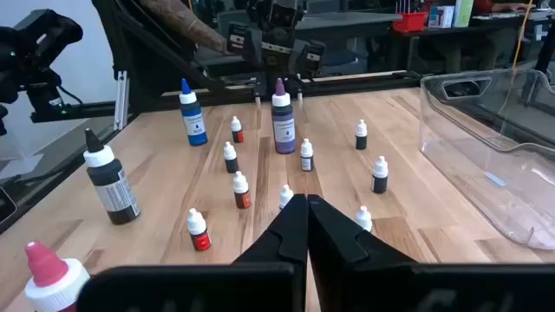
If this photo were mirrored left-to-right, would the purple bottle seen at (282,108) then appear to the left of the dark bottle seen at (105,170)? Answer in JSON.
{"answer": "yes"}

If the dark bottle seen at (105,170) were pushed straight away from the white-capped bottle seen at (307,152), which way would it move from the camera's view, right or left? Answer in JSON.
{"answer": "left"}

Looking from the bottom of the picture upward, is the purple bottle seen at (282,108) seen later than the dark bottle seen at (105,170)? Answer in JSON.
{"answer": "yes"}

